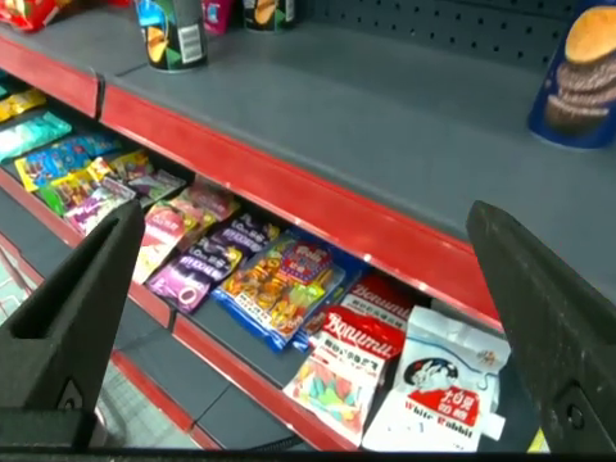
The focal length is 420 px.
1. What depth does the camera see pixel column 352, row 363 at?
[1] 62.3 cm [2] 101.6 cm
1
2. Tell me the distance between the camera and the grey red-edged shelf at column 376, row 141.
[1] 19.3 cm [2] 35.0 cm
2
3. how far is it the grey red-edged shelf at column 376, row 141 to pixel column 297, row 268
[1] 63.3 cm [2] 43.7 cm [3] 30.2 cm
2
4. How far back from the lens is pixel column 166, row 430?
[1] 206.4 cm [2] 55.2 cm [3] 106.8 cm
3
5. Work out how far pixel column 250, row 386 is from the camera's viewpoint.
[1] 138.8 cm [2] 65.7 cm
2
6. In this photo, does pixel column 297, row 268 lie less than 60 cm from the point the shot was taken from?
[1] No [2] Yes
1
7. Which one is farther, camera-wise: pixel column 207, row 27 or pixel column 357, row 87?
[1] pixel column 357, row 87 [2] pixel column 207, row 27
2
